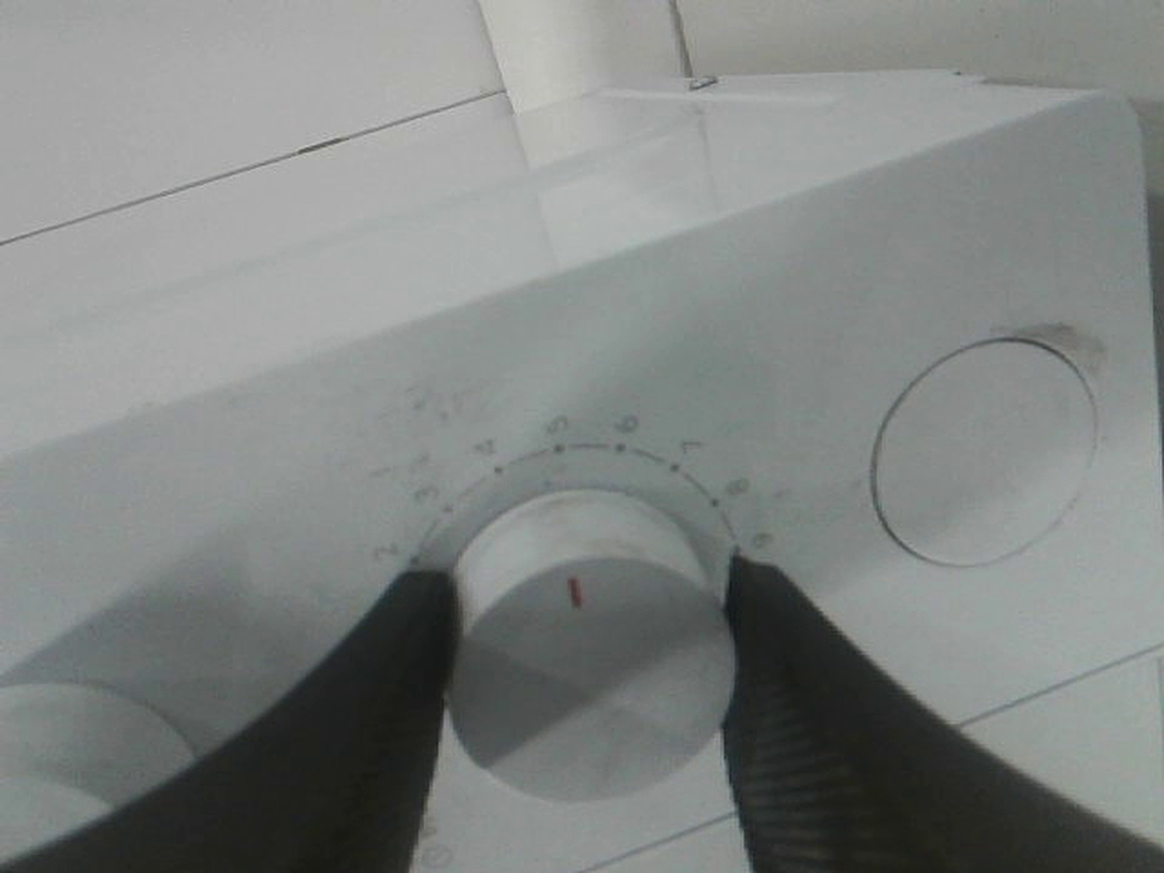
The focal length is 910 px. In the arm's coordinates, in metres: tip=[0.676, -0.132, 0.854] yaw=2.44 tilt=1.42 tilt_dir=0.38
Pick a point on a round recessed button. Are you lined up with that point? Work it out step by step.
Round recessed button: pixel (986, 457)
Where the gripper would land, going straight down: (583, 637)
Offset right in the picture ≈ -0.006 m, ignoring height (the point only appears right of the landing spot because of the viewpoint)
Offset up in the picture ≈ -0.007 m, ignoring height (the point only appears above the landing spot because of the viewpoint)
Picture right, in the arm's axes = (cos(yaw), sin(yaw)) = (cos(2.44), sin(2.44)) = (-0.764, 0.645)
Picture up, in the arm's axes = (-sin(yaw), cos(yaw)) = (-0.645, -0.764)
Move = offset right × picture right + offset up × picture up = -0.006 × (-0.764, 0.645) + (-0.007) × (-0.645, -0.764) = (0.009, 0.001) m
Target = tip + move = (0.676, -0.132) + (0.009, 0.001) = (0.685, -0.131) m
Length of the move = √(0.009² + 0.001²) = 0.009 m
Lined up (within 0.02 m)? 0.009 < 0.02, so yes
